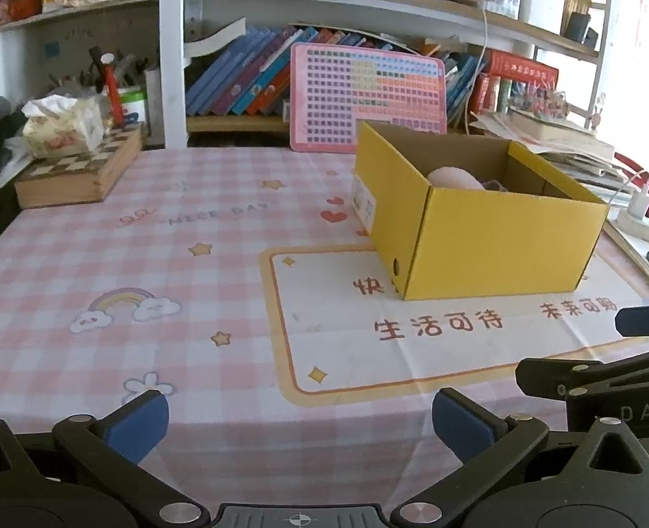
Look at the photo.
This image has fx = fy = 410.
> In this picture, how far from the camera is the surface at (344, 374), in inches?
11.9 in
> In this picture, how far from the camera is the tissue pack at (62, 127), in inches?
19.6 in
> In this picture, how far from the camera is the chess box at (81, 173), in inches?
19.2 in
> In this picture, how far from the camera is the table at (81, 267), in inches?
15.1 in
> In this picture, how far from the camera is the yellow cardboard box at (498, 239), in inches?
14.3 in
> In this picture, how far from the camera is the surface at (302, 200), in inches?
21.8 in
